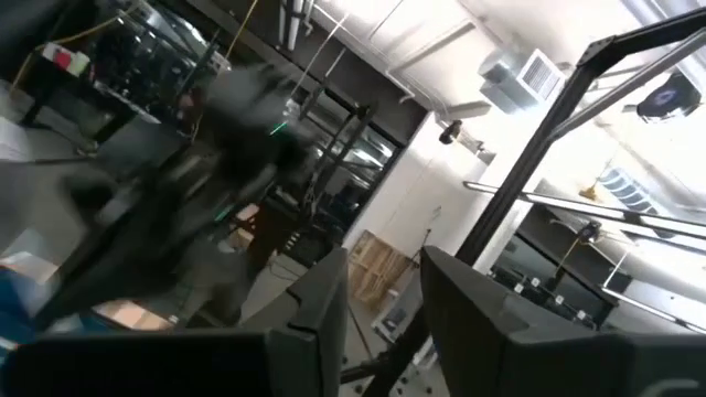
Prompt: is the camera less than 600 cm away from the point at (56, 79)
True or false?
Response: true

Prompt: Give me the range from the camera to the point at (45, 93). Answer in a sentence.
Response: It's roughly 368 cm from the lens.

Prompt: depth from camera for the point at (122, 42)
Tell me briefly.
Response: Depth: 395 cm.

